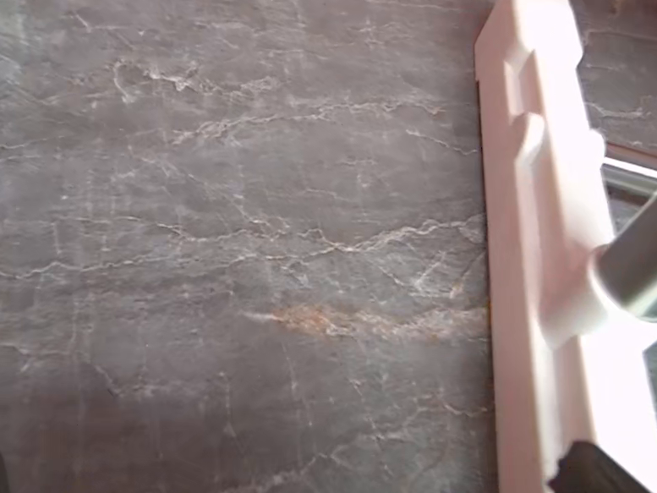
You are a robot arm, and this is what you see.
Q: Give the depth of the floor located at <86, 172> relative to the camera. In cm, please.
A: 21.8 cm
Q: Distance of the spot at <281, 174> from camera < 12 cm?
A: no
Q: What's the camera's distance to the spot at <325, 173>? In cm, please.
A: 24.5 cm
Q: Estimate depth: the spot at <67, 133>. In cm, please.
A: 22.6 cm
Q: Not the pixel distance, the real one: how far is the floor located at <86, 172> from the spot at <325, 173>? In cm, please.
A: 9.9 cm
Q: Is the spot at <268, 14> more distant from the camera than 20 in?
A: no
